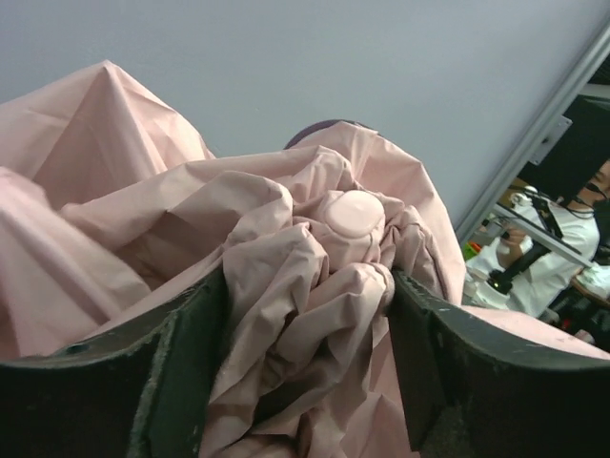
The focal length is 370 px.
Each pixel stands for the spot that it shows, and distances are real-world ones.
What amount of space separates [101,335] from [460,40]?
28.73 inches

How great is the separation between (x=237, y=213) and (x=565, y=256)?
1047 millimetres

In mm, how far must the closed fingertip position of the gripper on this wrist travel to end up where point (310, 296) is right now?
25

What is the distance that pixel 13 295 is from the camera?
0.138m

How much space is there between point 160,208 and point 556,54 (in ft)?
2.528

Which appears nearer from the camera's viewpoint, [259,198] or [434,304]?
[434,304]

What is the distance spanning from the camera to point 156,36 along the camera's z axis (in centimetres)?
65.3

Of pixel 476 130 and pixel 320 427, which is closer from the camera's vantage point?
pixel 320 427

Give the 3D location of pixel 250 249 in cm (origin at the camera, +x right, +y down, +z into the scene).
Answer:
(-2.0, 0.6, 12.2)

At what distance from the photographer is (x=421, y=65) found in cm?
66.2

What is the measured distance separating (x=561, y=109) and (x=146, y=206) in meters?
0.784

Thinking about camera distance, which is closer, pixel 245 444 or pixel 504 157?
pixel 245 444

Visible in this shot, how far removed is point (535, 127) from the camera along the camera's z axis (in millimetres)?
698

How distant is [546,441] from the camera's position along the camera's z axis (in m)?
0.054

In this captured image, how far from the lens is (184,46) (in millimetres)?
659

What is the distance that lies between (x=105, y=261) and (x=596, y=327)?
3.643 meters

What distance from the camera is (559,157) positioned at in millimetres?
847

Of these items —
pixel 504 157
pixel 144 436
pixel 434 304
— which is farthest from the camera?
pixel 504 157

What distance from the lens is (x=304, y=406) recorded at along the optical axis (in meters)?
0.125

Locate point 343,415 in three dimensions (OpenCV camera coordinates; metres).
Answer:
(0.012, 0.067, 0.134)

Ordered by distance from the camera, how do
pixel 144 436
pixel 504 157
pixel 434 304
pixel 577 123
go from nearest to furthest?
pixel 144 436
pixel 434 304
pixel 504 157
pixel 577 123

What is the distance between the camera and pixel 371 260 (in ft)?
0.436

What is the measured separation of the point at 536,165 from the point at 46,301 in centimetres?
98.5

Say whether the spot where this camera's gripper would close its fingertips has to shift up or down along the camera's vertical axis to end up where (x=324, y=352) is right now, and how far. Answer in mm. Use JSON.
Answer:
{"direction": "down", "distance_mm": 22}

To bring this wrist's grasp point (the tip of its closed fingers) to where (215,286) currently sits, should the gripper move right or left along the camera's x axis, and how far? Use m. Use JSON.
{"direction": "left", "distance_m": 0.031}

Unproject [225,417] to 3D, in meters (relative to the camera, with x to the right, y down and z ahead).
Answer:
(-0.027, 0.059, 0.116)

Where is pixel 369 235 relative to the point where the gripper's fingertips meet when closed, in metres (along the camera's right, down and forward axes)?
(0.022, -0.018, -0.019)
